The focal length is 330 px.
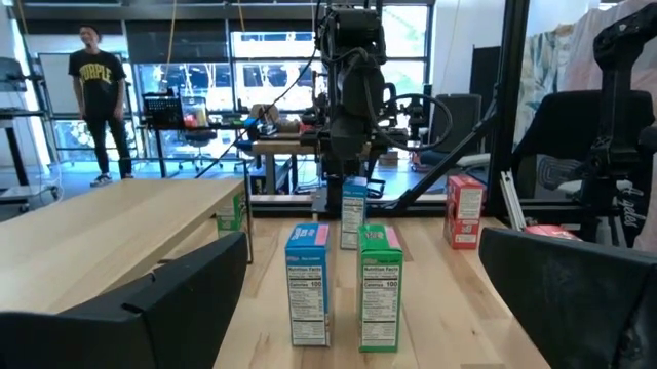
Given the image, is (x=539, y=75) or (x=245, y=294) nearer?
(x=245, y=294)

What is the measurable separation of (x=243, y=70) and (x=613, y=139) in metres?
4.553

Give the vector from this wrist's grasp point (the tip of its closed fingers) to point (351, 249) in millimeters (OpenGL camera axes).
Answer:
(29, -99, -531)

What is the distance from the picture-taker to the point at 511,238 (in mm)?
89

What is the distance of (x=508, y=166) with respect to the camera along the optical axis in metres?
0.786

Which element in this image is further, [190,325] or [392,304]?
[392,304]

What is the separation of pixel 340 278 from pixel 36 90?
546.0 cm

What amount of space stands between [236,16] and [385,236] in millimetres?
4958

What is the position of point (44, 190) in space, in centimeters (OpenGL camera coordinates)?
(-347.7, -1.9, -398.0)

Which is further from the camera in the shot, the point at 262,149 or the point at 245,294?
the point at 262,149

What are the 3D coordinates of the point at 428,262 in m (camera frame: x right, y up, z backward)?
(0.171, -0.131, -0.582)

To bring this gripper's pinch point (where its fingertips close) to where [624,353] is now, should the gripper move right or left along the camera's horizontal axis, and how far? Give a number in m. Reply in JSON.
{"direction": "right", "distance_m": 0.044}

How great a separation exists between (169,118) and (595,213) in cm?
422.7

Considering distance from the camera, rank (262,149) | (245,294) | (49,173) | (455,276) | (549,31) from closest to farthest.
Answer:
(245,294), (455,276), (262,149), (549,31), (49,173)

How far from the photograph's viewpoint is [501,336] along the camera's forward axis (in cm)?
40.1

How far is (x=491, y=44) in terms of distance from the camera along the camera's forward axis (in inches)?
158.02

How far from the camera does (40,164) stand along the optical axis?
14.018ft

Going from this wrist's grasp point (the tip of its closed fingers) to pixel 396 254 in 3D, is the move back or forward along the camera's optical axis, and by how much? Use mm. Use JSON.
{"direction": "forward", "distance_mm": 234}

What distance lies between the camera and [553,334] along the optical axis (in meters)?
0.077

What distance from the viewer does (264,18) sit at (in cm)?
454.1

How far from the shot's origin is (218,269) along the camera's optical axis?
86 mm

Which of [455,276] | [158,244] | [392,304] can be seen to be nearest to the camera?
[158,244]

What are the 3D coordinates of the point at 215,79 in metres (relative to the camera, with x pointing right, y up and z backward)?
(-1.627, 1.530, -4.631)

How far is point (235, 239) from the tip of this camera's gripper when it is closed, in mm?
40

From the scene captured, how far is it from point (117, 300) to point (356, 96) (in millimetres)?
454

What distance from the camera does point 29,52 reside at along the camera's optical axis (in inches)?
172.05

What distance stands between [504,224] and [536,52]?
3315mm
